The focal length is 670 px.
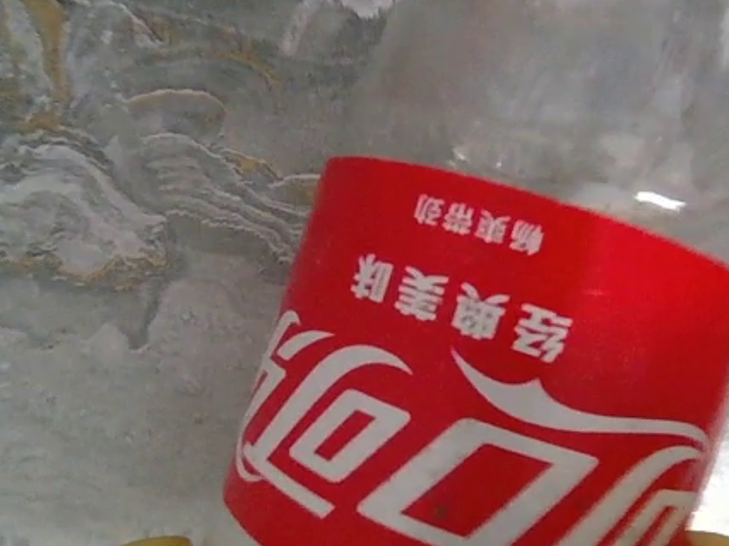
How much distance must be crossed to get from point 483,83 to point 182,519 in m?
0.095

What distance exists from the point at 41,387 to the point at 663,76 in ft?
0.409

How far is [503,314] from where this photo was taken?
6.7 centimetres

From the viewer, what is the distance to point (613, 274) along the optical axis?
0.066 meters

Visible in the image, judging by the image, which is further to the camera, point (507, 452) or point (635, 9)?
point (635, 9)

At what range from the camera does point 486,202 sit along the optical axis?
69 millimetres

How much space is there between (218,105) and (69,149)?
0.026 m

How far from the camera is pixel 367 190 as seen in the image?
0.077 m

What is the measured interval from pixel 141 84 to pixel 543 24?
7.2cm

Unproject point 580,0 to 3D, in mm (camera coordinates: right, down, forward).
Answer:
(40, -50, 123)

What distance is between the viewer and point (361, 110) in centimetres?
12.3

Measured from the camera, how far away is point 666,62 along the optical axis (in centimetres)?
12.2

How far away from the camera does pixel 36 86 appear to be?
11.9cm

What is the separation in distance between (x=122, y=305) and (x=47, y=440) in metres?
0.027

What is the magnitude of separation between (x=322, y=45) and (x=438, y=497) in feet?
0.281

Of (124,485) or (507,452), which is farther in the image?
(124,485)

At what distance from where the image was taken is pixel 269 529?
0.075 meters

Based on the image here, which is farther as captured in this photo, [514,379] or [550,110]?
[550,110]

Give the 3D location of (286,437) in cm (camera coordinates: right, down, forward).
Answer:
(-0.9, 1.9, 7.6)

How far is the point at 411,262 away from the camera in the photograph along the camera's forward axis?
2.80 inches

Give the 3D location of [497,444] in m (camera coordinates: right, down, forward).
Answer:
(0.013, 0.017, 0.066)
